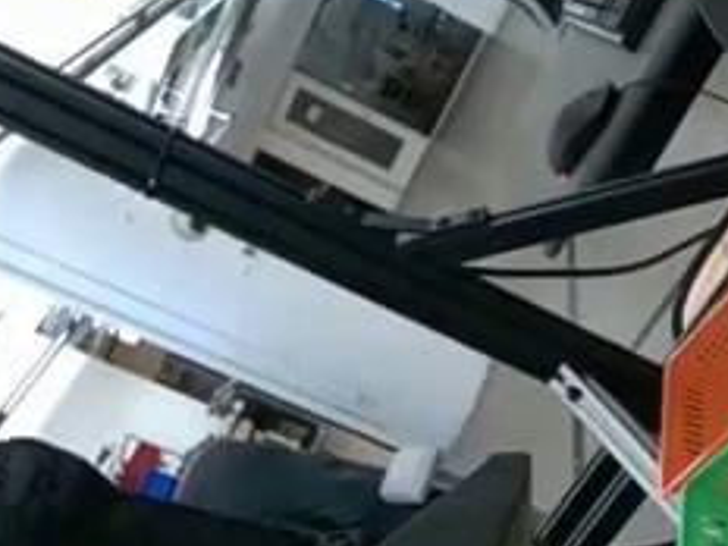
Of the spot at (371, 509) and the spot at (309, 130), which has the smaller depth?
(A) the spot at (371, 509)
(B) the spot at (309, 130)
(A) the spot at (371, 509)
Of the spot at (428, 120) and the spot at (418, 494), which has the smaller depth?
(A) the spot at (428, 120)
(B) the spot at (418, 494)
(B) the spot at (418, 494)
Of the spot at (610, 497) and the spot at (83, 26), which has the smaller depth?
(A) the spot at (83, 26)
(B) the spot at (610, 497)
(B) the spot at (610, 497)
Work out how far the spot at (277, 70) is from the camera's viewpoint.
(A) 5.27 meters
(B) 7.44 meters
(A) 5.27 meters
what's the real distance the spot at (428, 120) to the spot at (83, 26)
(A) 5.66 meters
(B) 2.49 meters
(C) 1.65 meters
(D) 3.75 meters
(C) 1.65 meters
